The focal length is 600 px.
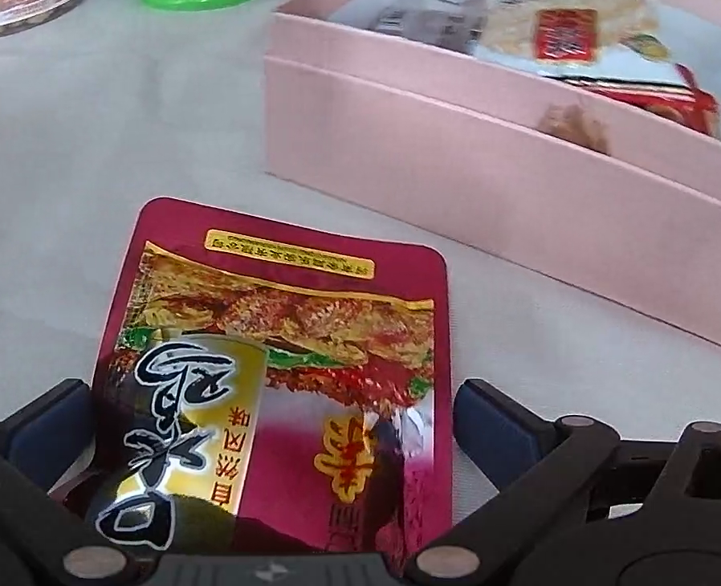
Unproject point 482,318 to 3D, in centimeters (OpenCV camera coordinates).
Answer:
(3.7, 0.8, 18.0)

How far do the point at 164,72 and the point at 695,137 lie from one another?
24.1 centimetres

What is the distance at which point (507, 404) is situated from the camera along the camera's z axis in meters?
0.112

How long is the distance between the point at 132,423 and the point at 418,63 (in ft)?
0.415

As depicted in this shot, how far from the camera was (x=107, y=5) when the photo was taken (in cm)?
34.1

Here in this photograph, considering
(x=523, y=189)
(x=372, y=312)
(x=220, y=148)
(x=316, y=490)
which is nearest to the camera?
(x=316, y=490)

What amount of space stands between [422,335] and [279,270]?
40mm

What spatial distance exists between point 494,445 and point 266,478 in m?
0.045

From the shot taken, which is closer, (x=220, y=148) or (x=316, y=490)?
(x=316, y=490)

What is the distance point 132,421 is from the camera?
119mm

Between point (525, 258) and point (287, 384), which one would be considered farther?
point (525, 258)

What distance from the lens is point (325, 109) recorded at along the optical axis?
0.191 meters

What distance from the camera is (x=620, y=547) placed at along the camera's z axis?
0.194ft

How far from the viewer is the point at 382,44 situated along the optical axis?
0.169 meters

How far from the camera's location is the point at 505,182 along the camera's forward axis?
178 millimetres

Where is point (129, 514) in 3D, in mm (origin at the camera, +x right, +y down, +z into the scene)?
(-44, 45, 106)

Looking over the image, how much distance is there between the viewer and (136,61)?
0.927 ft

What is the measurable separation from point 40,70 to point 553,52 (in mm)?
257

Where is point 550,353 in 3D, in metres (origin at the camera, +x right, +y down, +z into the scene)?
(0.057, 0.018, 0.172)

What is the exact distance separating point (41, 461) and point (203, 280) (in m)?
0.063

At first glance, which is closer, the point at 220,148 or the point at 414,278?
the point at 414,278

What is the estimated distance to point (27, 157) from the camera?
0.220 meters

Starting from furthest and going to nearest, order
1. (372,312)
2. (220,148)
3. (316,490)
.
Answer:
(220,148) → (372,312) → (316,490)
